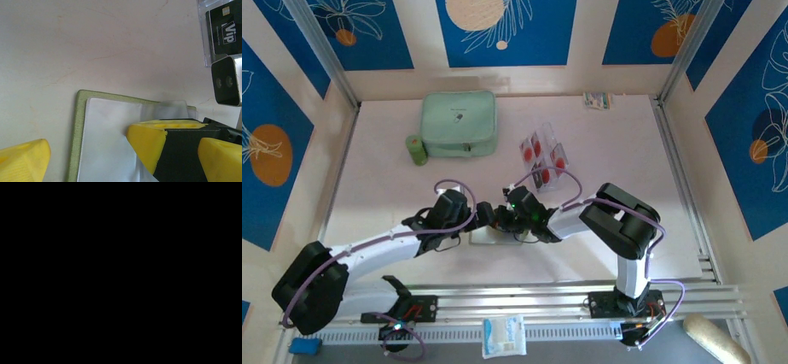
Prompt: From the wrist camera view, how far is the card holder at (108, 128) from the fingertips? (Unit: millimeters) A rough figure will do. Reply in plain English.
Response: About 50 mm.

